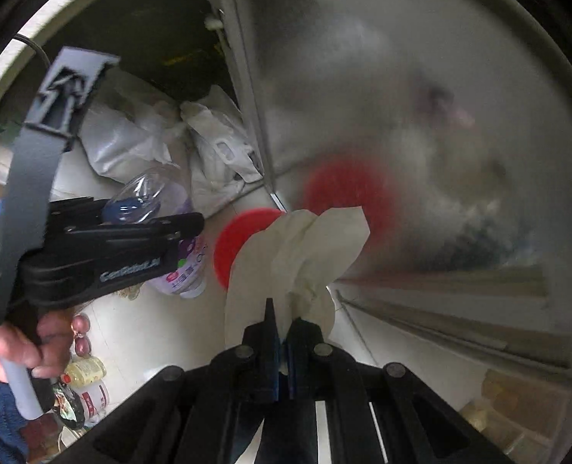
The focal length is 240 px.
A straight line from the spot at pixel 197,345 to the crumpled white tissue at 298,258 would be 76.7 cm long.
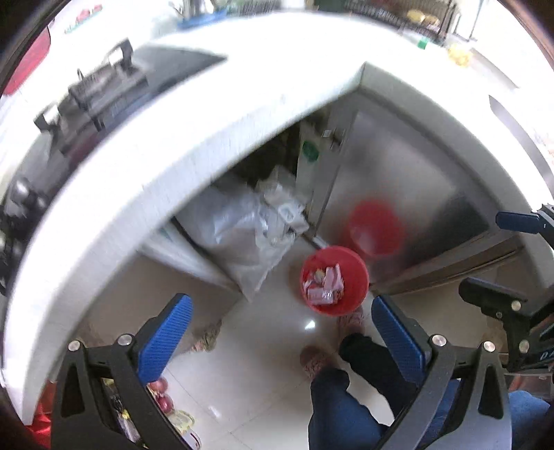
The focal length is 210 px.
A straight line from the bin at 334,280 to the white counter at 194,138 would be 72.9 cm long.
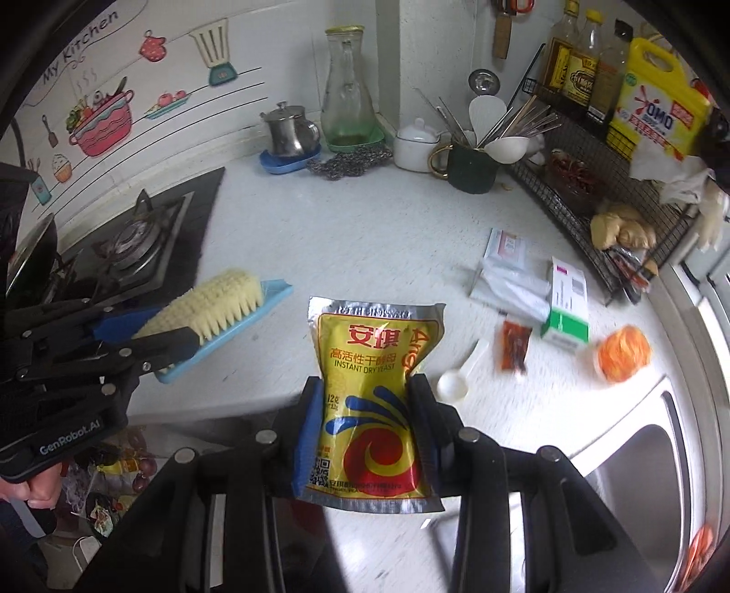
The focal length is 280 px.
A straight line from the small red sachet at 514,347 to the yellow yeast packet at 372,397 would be 22.9 cm long.
